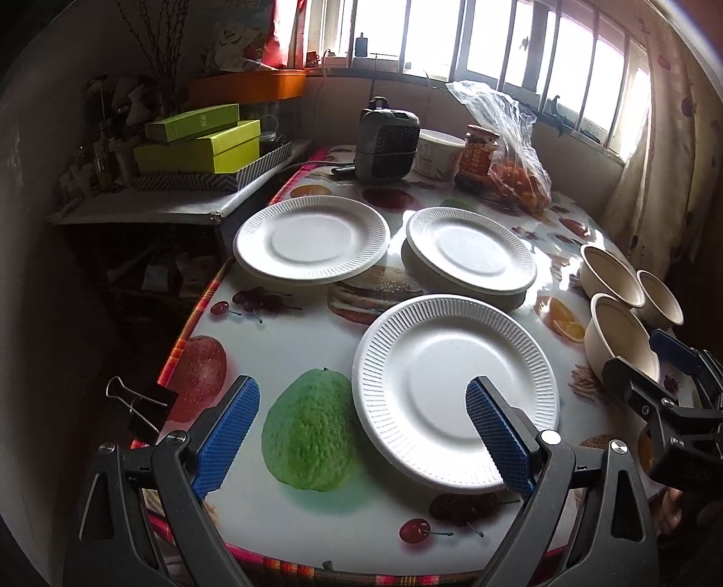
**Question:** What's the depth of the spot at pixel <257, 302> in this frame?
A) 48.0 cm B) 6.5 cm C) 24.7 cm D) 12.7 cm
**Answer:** C

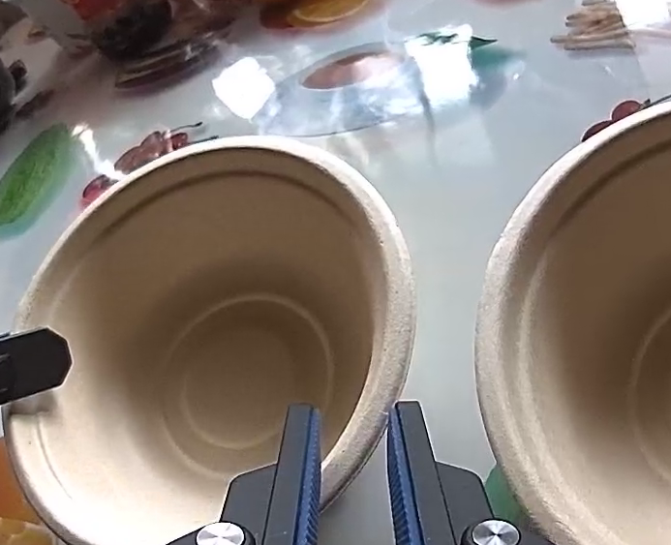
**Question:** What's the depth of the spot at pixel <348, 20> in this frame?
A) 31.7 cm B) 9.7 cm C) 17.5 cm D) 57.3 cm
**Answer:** A

